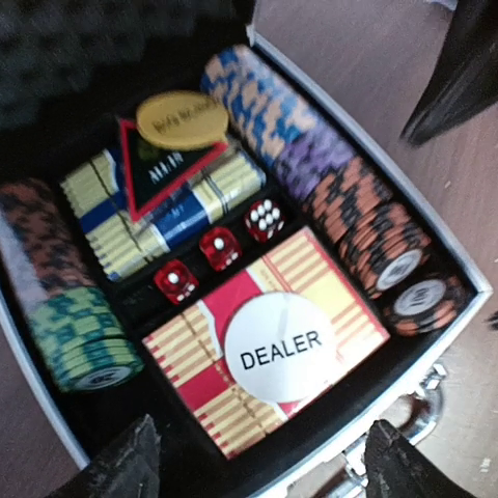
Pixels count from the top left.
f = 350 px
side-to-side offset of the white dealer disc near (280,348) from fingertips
0.8 centimetres right
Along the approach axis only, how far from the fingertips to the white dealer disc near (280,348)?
5.2 centimetres
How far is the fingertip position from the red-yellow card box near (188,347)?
6.2 centimetres
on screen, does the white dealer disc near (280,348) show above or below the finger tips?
above
